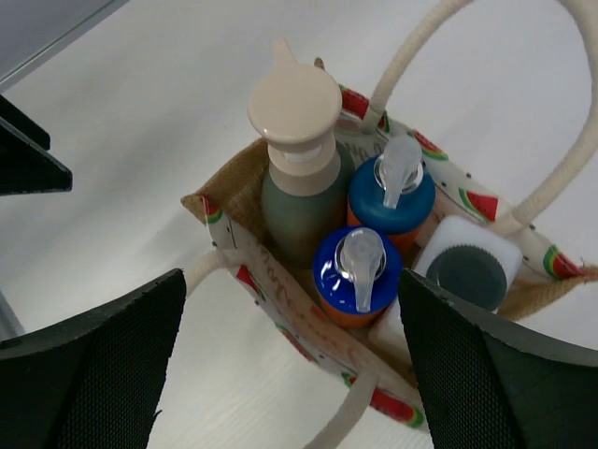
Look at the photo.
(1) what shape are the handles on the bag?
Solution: curved loops
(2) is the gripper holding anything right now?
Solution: no, nothing
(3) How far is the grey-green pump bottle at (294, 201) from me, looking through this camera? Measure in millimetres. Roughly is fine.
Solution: Approximately 240 millimeters.
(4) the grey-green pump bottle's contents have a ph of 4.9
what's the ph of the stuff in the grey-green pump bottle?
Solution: ph 4.9
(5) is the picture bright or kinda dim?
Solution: kinda dim
